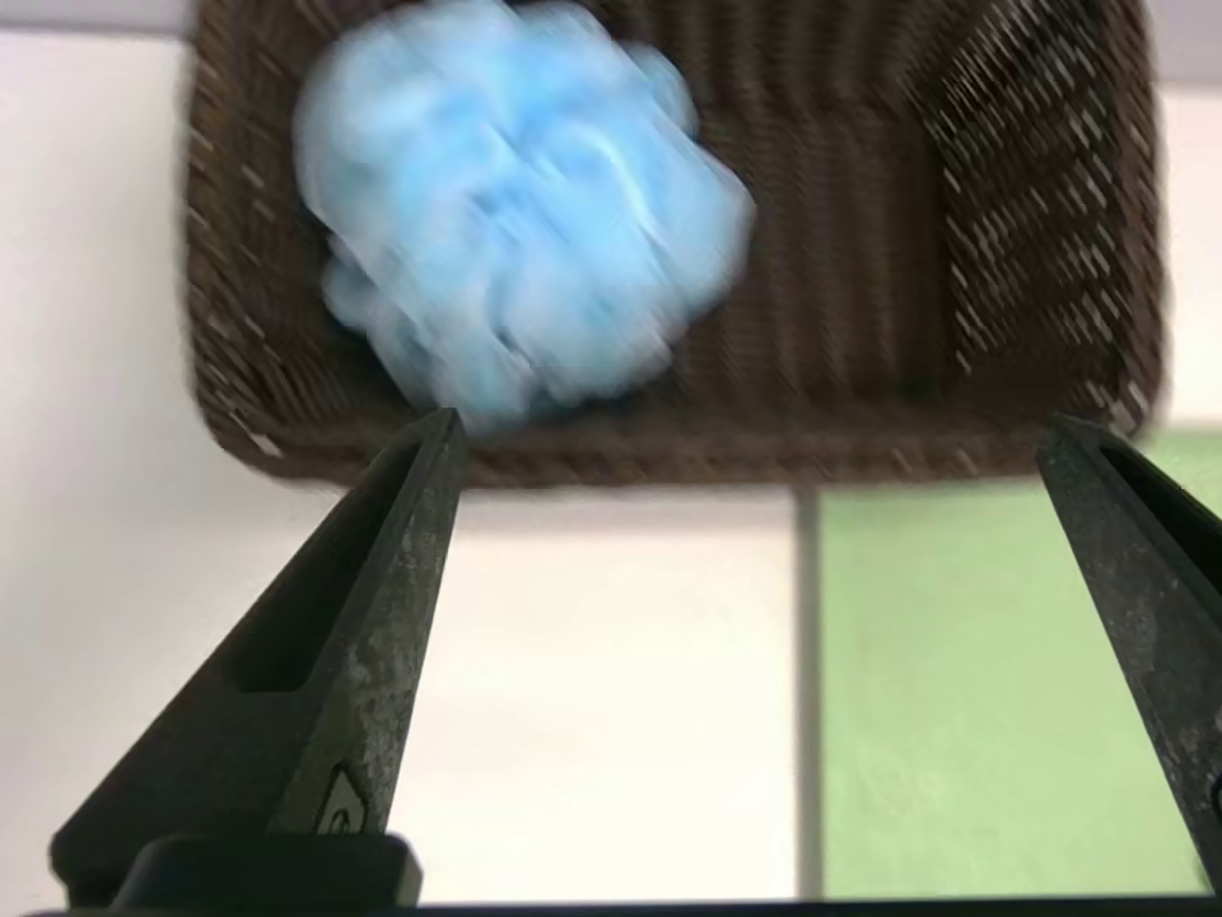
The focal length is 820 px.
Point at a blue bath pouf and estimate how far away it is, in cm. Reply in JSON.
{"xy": [514, 204], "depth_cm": 23.2}
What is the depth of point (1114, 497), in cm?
10.4
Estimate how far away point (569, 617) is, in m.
0.33
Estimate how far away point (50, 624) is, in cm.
31.9
